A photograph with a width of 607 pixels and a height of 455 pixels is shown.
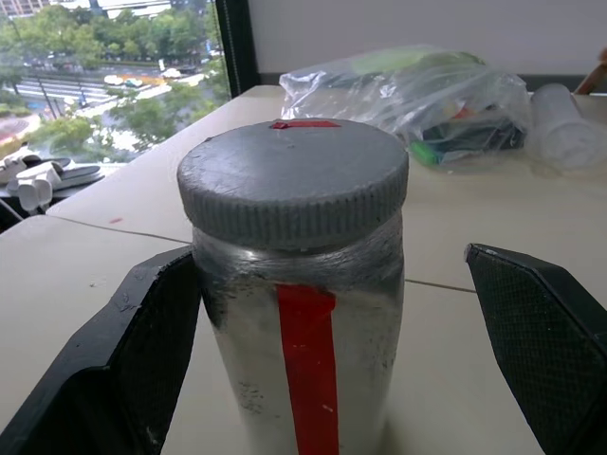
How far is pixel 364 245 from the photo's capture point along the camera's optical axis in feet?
0.226

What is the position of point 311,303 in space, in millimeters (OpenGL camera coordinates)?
(2, -14, -72)

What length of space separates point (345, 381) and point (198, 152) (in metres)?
0.063

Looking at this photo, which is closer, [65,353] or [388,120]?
[65,353]

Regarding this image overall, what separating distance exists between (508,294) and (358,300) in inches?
1.30

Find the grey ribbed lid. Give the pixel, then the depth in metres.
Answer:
(293,180), 0.067 metres

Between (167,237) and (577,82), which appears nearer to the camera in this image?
(167,237)

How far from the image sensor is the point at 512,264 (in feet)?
0.260

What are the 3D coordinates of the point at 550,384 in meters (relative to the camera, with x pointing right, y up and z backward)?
(0.044, -0.028, -0.066)

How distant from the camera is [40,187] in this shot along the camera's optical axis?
24.32 inches

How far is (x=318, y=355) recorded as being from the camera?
0.081 meters

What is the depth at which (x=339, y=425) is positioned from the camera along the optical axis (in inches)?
3.90

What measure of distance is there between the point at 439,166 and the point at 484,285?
0.260 meters

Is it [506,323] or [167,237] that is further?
[167,237]

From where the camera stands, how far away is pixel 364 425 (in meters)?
0.105

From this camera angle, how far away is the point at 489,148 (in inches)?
13.11

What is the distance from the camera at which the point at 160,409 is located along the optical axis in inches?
2.80

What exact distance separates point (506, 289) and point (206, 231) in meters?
0.064

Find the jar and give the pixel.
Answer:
[299,313]
